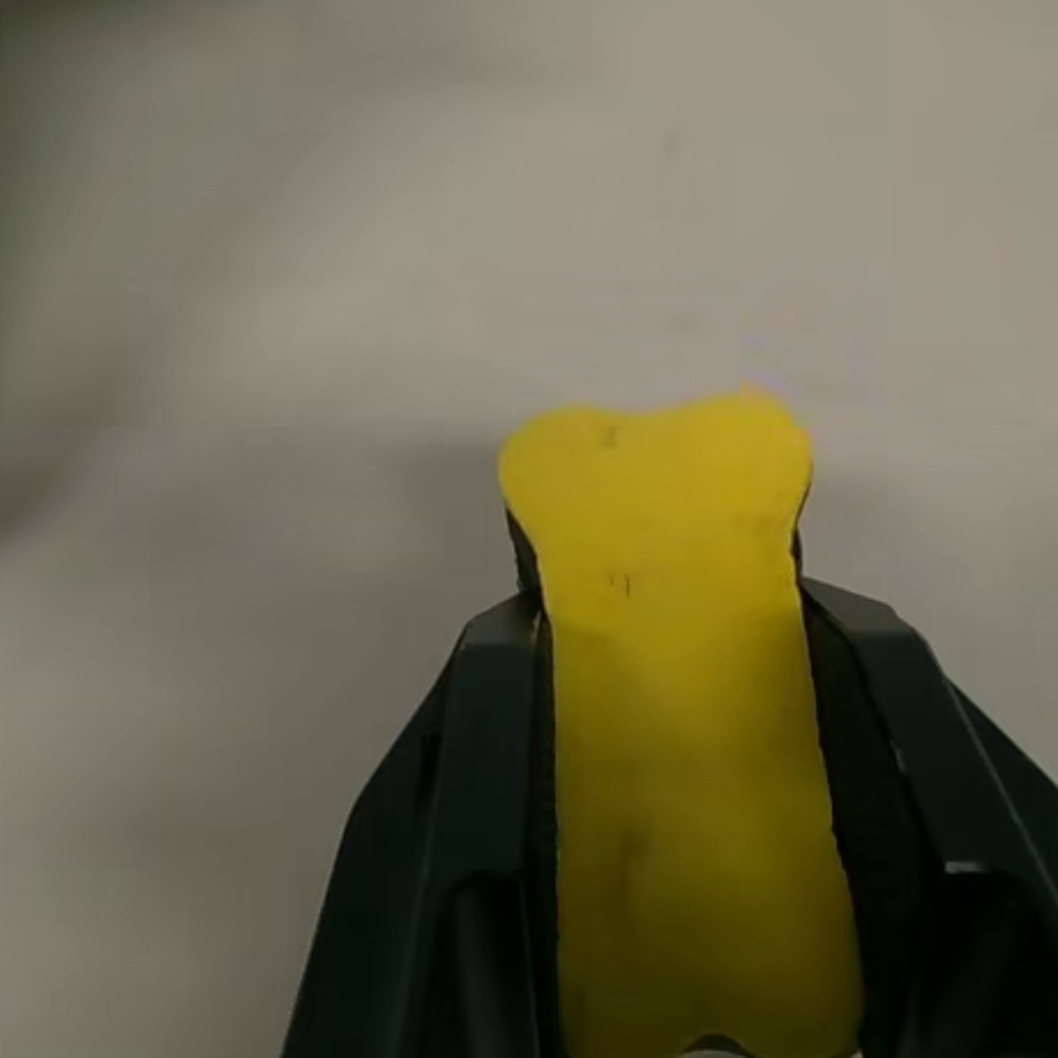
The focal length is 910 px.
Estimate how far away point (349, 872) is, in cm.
6.2
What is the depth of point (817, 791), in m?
0.078
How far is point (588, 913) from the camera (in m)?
0.074
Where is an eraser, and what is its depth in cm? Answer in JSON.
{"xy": [676, 747], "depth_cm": 8.0}
